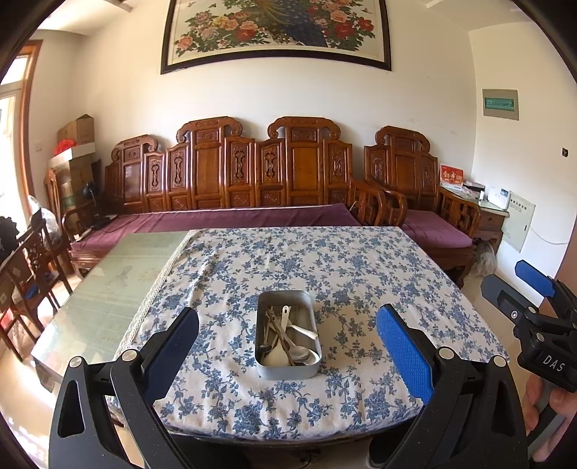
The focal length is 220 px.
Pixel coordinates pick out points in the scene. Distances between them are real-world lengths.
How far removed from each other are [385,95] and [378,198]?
1023 millimetres

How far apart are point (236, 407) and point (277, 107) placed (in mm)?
1676

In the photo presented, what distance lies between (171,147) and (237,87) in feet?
2.236

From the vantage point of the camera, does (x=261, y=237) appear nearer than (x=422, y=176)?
Yes

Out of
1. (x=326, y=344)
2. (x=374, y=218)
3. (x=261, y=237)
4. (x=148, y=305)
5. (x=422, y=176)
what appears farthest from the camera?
(x=422, y=176)

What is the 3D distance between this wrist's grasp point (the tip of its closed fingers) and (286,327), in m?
0.380

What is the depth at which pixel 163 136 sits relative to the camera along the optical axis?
55.42 inches

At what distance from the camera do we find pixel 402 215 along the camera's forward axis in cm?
104.8

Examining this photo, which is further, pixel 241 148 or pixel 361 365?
pixel 241 148

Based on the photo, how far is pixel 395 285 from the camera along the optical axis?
614 mm

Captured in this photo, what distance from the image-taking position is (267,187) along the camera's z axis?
60.40 inches

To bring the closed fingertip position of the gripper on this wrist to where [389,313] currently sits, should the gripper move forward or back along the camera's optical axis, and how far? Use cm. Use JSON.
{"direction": "back", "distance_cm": 3.0}

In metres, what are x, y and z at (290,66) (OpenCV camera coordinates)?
(0.019, -1.308, 1.229)

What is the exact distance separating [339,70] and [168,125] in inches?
54.35

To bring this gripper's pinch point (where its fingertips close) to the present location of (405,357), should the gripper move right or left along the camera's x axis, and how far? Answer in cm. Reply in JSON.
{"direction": "right", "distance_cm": 5.1}

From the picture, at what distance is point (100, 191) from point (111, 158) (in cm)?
31.2

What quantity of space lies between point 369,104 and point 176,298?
5.733 ft

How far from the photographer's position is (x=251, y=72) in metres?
1.243

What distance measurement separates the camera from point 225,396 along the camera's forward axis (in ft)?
1.076

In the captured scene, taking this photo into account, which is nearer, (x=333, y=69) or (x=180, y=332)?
(x=180, y=332)

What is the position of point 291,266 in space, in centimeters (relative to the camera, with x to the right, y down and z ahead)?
(1.1, 6.8, 70.7)

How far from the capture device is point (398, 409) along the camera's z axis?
0.287 m

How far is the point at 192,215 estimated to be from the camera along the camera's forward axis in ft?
4.666

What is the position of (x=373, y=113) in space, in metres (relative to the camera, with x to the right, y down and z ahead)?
(0.653, -1.019, 1.397)

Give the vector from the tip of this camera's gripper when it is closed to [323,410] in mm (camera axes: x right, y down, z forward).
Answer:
(62, 254, 177)

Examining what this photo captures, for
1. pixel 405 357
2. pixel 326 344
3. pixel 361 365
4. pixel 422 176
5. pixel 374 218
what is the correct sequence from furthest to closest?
pixel 422 176, pixel 374 218, pixel 326 344, pixel 361 365, pixel 405 357

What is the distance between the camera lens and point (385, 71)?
4.010 ft
